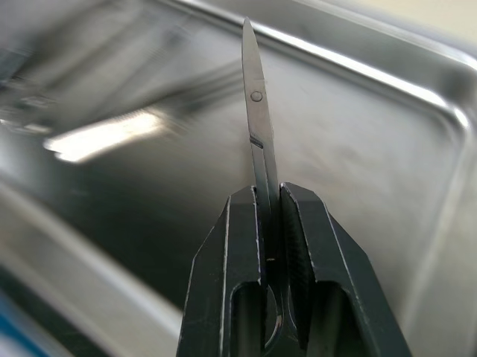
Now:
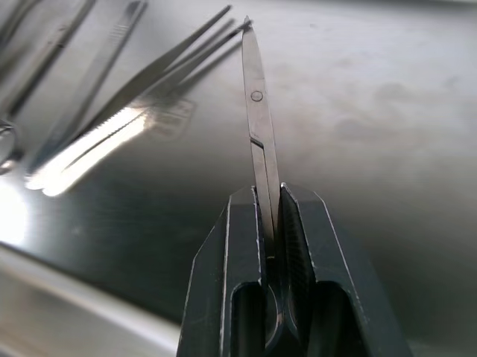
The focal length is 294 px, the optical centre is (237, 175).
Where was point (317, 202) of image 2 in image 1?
on the gripper
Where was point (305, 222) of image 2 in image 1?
on the gripper
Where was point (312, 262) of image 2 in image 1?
on the gripper
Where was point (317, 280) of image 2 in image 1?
on the gripper
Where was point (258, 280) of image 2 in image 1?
on the gripper
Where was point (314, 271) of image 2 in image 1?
on the gripper
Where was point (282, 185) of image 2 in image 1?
on the gripper
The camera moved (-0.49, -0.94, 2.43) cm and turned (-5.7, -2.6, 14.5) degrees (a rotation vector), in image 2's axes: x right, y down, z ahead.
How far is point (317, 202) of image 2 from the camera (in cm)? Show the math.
Same point in image 1: it moves with the camera, so can't triangulate
Depth ≈ 8.0 cm
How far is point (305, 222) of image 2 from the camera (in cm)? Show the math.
Same point in image 1: it moves with the camera, so can't triangulate
Depth ≈ 7.1 cm
